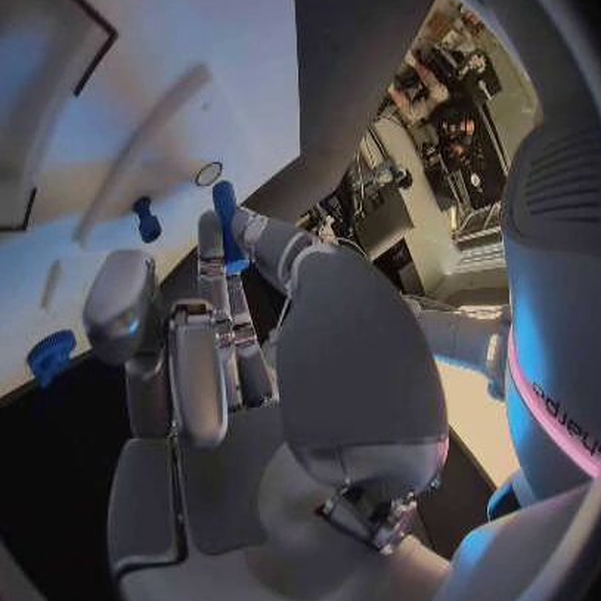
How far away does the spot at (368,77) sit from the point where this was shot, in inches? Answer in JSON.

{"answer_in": 5.7}

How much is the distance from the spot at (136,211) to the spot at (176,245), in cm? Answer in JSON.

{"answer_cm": 10.0}

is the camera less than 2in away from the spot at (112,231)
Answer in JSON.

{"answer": false}

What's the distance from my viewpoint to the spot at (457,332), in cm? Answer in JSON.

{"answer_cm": 34.8}

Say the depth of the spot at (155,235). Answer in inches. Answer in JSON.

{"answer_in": 3.7}

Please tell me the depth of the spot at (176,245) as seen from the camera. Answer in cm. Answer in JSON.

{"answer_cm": 18.2}

